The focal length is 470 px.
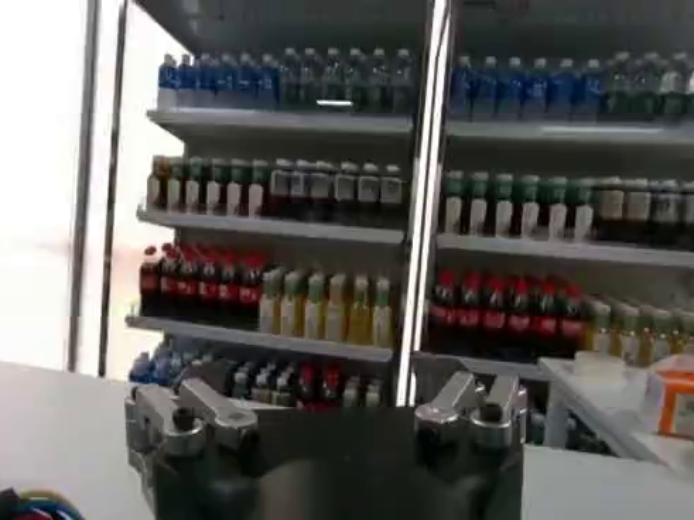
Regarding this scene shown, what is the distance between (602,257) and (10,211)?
2599 mm

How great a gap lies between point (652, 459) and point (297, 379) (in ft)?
3.28

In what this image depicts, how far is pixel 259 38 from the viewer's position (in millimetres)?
1696

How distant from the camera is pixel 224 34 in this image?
171.7 centimetres

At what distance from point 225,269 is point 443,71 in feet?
2.84

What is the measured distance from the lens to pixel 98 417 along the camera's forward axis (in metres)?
0.59

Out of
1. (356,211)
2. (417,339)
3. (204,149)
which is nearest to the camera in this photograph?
(417,339)

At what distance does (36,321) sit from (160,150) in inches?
43.51

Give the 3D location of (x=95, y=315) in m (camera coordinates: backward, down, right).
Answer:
(-2.181, 0.271, -1.227)

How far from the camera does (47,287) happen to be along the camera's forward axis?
2.23 metres

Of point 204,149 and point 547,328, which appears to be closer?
point 547,328

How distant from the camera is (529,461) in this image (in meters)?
0.61

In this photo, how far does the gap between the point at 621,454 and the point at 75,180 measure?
2358 millimetres

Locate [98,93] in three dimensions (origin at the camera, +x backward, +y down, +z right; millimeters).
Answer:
(-2154, -793, -1190)

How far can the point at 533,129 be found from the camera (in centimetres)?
137.4

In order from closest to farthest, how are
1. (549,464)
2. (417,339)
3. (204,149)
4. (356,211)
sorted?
(549,464) < (417,339) < (356,211) < (204,149)

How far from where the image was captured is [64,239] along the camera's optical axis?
2.21 metres

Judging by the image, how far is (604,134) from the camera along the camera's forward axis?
1354 mm

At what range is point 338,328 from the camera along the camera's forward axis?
1433mm

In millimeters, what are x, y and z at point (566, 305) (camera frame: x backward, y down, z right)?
(-1374, 131, 619)

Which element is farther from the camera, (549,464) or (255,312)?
(255,312)

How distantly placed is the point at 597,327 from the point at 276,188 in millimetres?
1020
